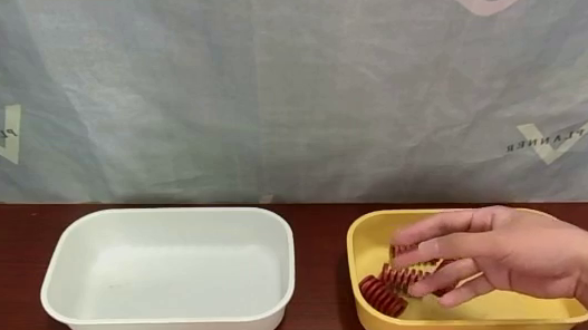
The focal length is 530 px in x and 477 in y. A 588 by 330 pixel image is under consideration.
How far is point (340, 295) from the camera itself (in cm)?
56.8

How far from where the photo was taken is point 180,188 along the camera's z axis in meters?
0.67

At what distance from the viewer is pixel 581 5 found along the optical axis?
0.48 meters

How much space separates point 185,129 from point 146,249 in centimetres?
15.5

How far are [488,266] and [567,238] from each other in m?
0.08

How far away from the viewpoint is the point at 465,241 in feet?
1.30

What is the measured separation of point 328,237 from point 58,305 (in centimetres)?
31.5

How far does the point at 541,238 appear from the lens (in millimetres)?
376

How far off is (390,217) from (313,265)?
111 mm

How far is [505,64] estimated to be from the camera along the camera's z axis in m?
0.52

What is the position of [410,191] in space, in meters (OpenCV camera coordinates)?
(0.149, 0.039, 0.679)

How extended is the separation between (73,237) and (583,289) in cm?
47.6

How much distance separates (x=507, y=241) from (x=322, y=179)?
292mm

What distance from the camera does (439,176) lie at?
65.0 centimetres

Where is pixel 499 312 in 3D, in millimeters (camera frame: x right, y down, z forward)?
(219, 174, 543)

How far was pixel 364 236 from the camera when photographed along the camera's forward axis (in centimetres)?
57.5

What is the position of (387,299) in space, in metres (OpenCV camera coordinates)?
(0.097, 0.153, 0.530)

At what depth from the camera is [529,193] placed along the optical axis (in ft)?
2.25
